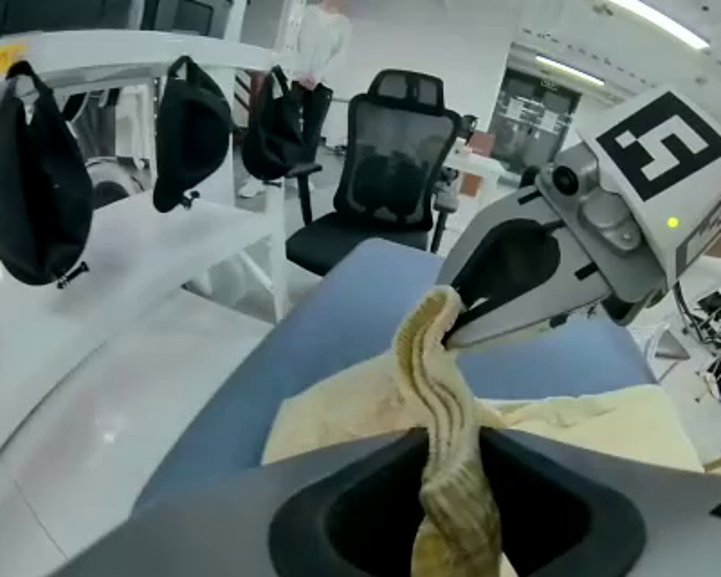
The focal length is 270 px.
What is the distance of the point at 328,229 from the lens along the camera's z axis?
1164 millimetres

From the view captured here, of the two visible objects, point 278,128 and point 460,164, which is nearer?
point 278,128

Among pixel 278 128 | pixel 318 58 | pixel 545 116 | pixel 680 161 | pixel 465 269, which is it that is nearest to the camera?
pixel 680 161

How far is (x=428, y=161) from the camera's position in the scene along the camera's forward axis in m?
1.154

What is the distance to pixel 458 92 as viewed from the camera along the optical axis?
3.200 meters

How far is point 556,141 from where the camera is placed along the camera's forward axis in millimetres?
3928

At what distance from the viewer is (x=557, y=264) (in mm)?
122

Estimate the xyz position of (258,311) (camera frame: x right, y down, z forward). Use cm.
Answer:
(-51.0, 10.9, 140.1)

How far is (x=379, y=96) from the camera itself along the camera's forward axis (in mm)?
1119

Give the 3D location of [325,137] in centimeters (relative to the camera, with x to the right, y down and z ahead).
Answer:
(-60.8, -219.8, 388.5)

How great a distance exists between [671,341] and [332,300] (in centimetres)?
146.5

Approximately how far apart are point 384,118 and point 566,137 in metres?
5.029

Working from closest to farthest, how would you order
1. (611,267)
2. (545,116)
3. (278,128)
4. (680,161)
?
(680,161), (611,267), (278,128), (545,116)

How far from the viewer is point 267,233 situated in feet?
2.714

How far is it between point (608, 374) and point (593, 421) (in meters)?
0.146

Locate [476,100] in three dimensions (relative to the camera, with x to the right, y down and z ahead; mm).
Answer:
(1463, -2723, 3178)

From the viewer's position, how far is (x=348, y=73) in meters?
3.458

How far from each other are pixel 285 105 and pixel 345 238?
1.860 feet

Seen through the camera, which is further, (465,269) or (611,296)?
(465,269)

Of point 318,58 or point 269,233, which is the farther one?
point 318,58

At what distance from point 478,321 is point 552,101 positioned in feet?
19.338

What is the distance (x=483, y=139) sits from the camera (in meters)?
3.215

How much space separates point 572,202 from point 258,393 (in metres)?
0.333
